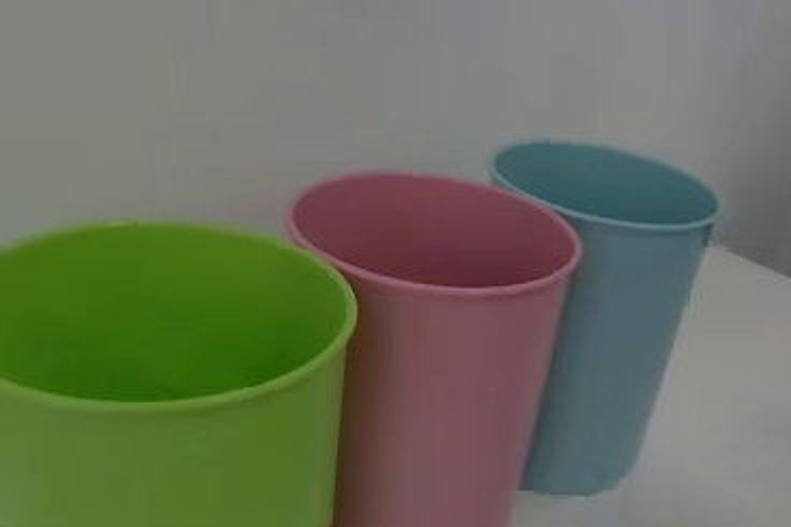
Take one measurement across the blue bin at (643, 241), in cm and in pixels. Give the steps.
Physical span: about 24.8 cm
Edge pixels: (600, 147), (632, 463)
Apparent span = sqrt((632 - 600)^2 + (463 - 147)^2) = 318 px
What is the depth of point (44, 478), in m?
0.31
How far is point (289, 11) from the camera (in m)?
0.53
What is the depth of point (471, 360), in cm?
43.3
